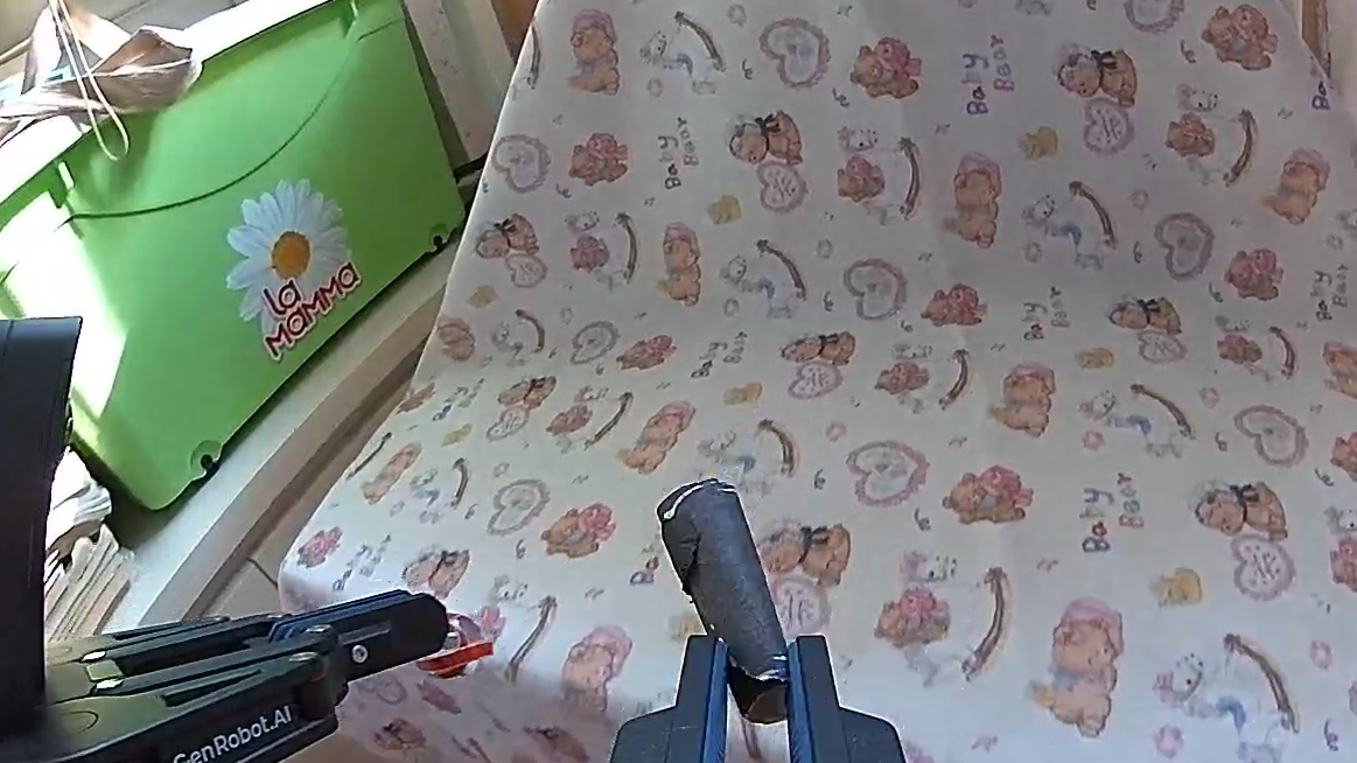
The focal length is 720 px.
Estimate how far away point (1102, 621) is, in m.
0.206
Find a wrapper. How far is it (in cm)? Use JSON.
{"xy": [466, 651], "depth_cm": 21.8}
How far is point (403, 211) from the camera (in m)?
0.519
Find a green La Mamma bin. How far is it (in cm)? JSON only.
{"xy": [254, 233], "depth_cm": 38.9}
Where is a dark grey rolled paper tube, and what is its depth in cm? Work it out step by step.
Location: (727, 588)
Edges: (690, 484), (768, 723)
Apparent size = sqrt((768 - 690)^2 + (723 - 484)^2) = 251 px
Real size ≈ 4.7 cm
Distance from the camera = focal length * real size / apparent size = 720 * 4.7 / 251 = 13.5 cm
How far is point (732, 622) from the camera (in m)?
0.131
